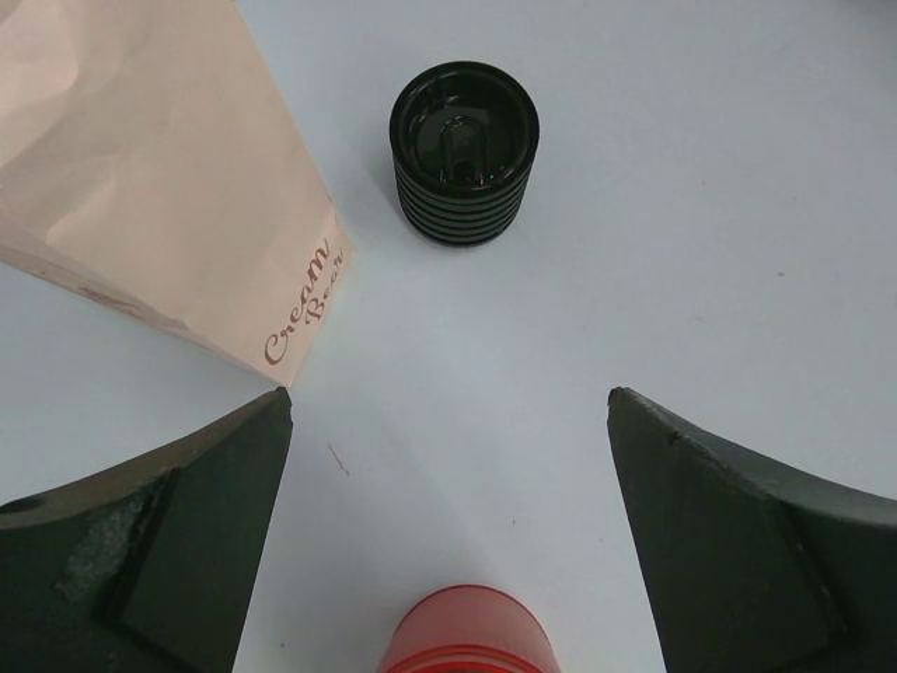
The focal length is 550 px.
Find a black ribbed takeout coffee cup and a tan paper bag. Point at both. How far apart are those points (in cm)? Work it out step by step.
Black ribbed takeout coffee cup: pixel (466, 122), depth ≈ 34.6 cm
Tan paper bag: pixel (163, 195), depth ≈ 20.0 cm
Offset across the image ≈ 14.3 cm
Depth offset = 34.6 - 20.0 = 14.6 cm
Distance = √(offset across the image² + depth offset²) = √(14.3² + 14.6²) = 20.4 cm
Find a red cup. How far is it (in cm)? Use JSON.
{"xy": [466, 630], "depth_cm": 24.0}
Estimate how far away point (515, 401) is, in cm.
37.4
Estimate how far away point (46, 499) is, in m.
0.079
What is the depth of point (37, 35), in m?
0.142
